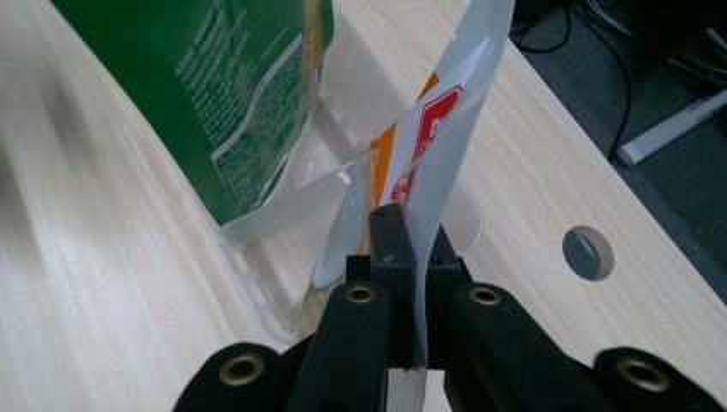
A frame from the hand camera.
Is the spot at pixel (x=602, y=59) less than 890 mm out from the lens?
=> Nope
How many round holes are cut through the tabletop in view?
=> There is one round hole in the tabletop.
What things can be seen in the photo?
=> Green package, white package with orange and red, clear plastic container, black gripper, light wood table, cables
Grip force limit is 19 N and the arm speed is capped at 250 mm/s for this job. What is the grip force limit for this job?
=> The grip force limit is 19 N.
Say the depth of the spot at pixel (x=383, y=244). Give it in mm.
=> 86
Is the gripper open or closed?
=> The gripper is closed on the edge of a package.
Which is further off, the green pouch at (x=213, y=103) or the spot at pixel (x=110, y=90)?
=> spot at pixel (x=110, y=90)
